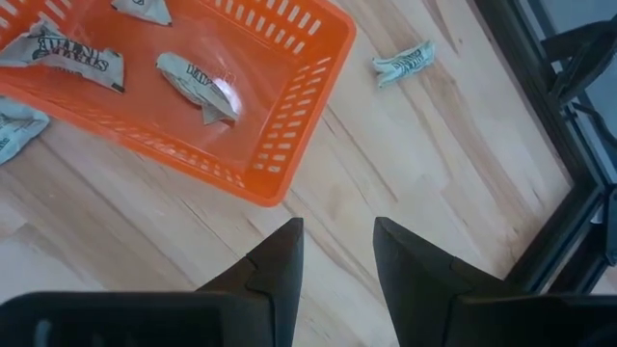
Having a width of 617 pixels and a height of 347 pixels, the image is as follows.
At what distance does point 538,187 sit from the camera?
1.013ft

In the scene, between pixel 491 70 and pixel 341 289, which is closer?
pixel 341 289

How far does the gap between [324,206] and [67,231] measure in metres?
0.159

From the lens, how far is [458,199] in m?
0.274

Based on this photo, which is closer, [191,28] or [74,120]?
[74,120]

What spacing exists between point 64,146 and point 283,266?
0.175m

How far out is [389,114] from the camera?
0.816ft

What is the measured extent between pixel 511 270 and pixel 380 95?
0.212 meters

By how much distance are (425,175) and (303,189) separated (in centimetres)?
10.8

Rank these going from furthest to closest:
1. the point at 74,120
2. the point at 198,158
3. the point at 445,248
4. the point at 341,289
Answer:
the point at 445,248 → the point at 341,289 → the point at 198,158 → the point at 74,120

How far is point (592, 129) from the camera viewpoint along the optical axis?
306 millimetres

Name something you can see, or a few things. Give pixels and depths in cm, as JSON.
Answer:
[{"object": "bin", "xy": [217, 125], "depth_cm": 20.1}]

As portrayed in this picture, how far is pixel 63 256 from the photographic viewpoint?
0.581ft

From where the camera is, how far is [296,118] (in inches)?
7.15

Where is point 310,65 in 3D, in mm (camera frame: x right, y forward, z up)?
(1, 200, 70)

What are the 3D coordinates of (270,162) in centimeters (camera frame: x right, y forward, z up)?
(-2.3, 18.5, 0.8)

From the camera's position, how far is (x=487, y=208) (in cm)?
28.6

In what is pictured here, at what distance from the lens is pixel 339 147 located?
0.235 metres
